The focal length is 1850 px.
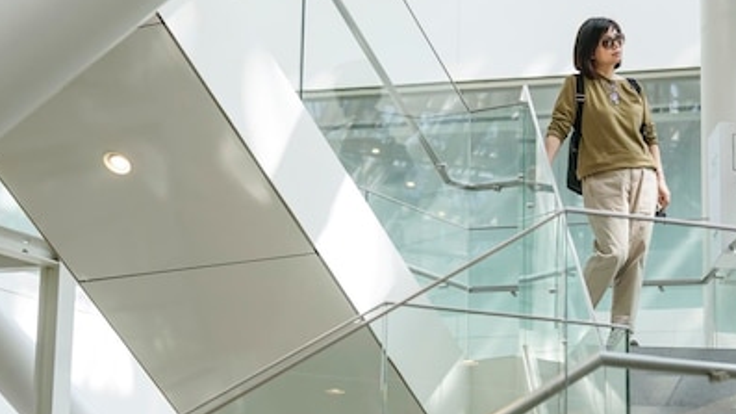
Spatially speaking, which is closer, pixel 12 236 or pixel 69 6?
pixel 69 6

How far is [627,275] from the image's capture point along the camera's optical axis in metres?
8.52

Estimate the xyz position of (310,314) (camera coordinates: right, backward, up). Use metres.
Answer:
(-0.28, -9.05, -0.52)

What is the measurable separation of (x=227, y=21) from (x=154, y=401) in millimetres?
7579

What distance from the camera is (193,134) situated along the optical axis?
7.95m

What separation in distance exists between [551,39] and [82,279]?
25.5 feet

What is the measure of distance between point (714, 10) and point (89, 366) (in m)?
5.47

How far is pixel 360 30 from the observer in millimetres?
9028

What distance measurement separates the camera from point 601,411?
544 centimetres

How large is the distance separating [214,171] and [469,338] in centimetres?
183

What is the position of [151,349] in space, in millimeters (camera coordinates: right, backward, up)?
(-1135, -9751, -748)

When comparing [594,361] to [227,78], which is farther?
[227,78]

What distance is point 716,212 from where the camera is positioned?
34.9ft

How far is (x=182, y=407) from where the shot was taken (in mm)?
10373

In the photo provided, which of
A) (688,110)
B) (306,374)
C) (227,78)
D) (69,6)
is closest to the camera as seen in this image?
(69,6)

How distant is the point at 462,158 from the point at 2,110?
5213 mm

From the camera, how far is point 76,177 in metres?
8.41

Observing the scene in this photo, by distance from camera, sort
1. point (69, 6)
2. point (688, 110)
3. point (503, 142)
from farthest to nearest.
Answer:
1. point (688, 110)
2. point (503, 142)
3. point (69, 6)

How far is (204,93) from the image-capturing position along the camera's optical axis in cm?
771

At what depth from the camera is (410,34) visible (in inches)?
384

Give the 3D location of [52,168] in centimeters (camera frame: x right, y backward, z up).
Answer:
(-142, -841, 17)

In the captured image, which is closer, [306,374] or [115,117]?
[306,374]

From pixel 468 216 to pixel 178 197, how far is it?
160 cm
